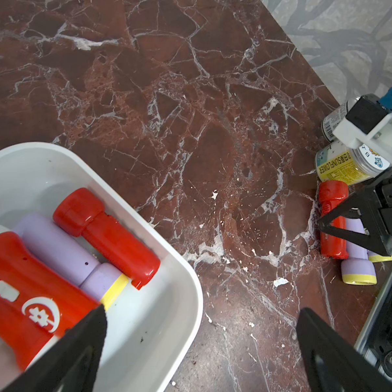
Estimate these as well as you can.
What is the shallow white plastic tray at (178,339)'s position relative to the fingertips, in the tool frame?
Left 2.3 cm, then down 13.4 cm, then forward 7.3 cm.
